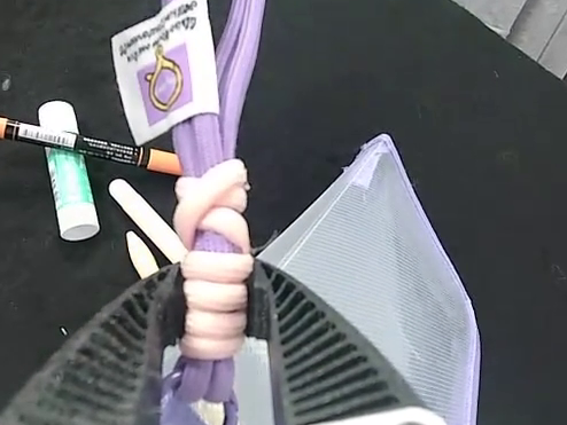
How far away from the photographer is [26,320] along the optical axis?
0.257 m

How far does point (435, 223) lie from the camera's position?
0.339 meters

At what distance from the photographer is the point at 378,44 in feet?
1.318

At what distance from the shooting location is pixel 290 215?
31.7 cm

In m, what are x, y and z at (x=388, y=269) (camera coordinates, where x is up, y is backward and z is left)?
(-0.034, -0.316, -0.062)

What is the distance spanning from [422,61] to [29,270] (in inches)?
12.32

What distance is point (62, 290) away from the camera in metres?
0.267

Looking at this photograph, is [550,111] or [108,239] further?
[550,111]

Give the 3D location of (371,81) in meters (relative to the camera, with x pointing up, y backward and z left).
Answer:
(0.096, -0.383, -0.064)

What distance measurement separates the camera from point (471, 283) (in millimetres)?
325

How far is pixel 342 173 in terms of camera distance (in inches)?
13.38

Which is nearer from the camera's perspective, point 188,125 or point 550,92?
point 188,125

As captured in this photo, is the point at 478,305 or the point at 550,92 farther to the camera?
the point at 550,92

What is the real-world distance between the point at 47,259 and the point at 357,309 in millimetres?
171

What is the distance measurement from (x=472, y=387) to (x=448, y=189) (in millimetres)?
126

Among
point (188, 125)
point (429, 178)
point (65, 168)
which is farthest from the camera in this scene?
point (429, 178)

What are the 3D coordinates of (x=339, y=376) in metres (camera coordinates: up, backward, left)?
(-0.029, -0.093, -0.010)

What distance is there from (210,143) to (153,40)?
0.100 feet

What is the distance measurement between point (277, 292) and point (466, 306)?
9.04 inches

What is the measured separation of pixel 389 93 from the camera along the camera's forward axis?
0.381 m

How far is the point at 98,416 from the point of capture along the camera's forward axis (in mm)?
81

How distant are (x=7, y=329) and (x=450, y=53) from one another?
362 mm

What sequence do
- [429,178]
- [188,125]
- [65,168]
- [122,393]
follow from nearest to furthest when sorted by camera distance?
[122,393]
[188,125]
[65,168]
[429,178]
